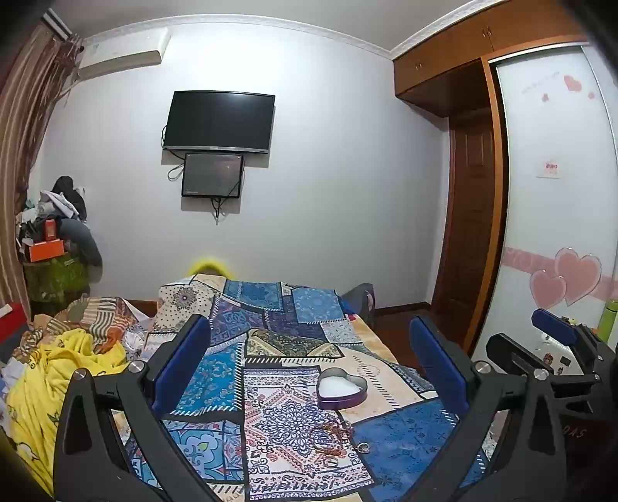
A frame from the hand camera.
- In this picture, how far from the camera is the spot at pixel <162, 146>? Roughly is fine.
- 124cm
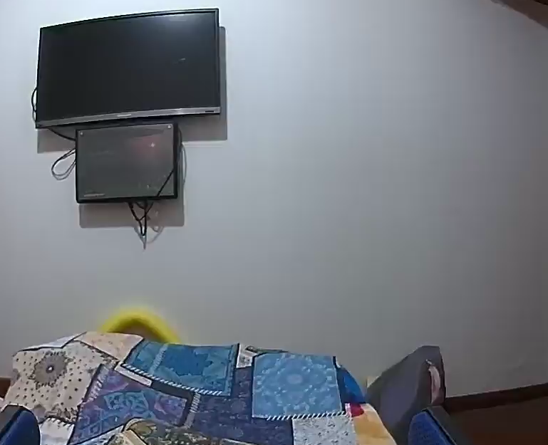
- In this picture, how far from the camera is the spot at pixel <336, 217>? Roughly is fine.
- 171cm
